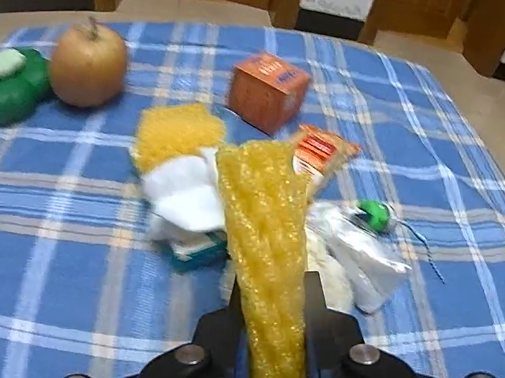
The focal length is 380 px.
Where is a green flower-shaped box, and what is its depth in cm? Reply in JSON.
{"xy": [5, 87], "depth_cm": 24.0}
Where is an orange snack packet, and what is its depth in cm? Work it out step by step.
Pixel: (323, 152)
Endpoints: (294, 133), (334, 173)
Apparent size = sqrt((334 - 294)^2 + (173 - 133)^2) = 57 px
True size ≈ 4.3 cm
Depth = focal length * true size / apparent size = 380 * 4.3 / 57 = 28.7 cm
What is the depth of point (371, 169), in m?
0.309
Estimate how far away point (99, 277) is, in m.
0.191
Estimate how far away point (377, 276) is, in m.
0.211
